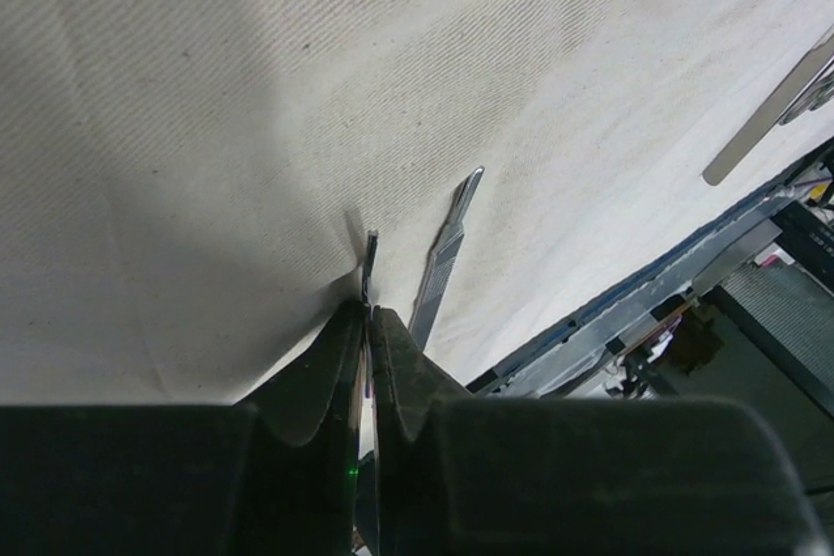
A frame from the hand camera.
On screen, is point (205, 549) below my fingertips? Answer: Yes
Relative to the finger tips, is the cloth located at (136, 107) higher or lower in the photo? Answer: Higher
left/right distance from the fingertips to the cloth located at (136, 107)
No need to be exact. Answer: Left by 2 centimeters
